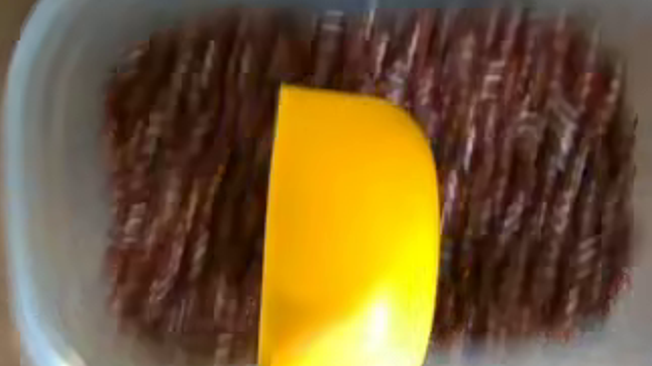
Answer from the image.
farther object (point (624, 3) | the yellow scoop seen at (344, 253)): point (624, 3)
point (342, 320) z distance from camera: 4.2 inches
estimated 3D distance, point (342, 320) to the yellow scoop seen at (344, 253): 0.4 inches
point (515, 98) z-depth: 6.8 inches
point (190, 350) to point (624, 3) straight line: 6.6 inches
